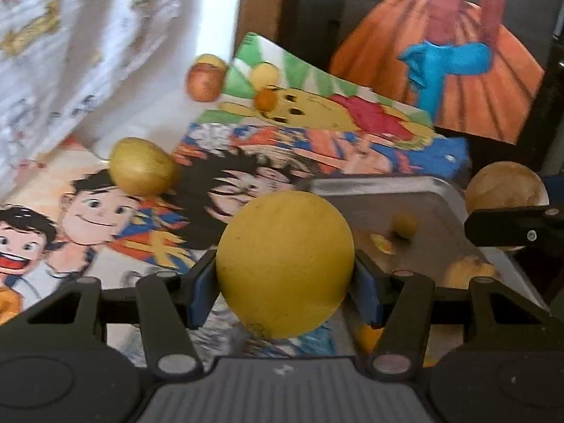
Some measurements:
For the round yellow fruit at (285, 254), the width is 5 cm.
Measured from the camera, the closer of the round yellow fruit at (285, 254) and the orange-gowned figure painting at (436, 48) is the round yellow fruit.
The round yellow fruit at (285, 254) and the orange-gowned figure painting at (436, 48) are 87 cm apart.
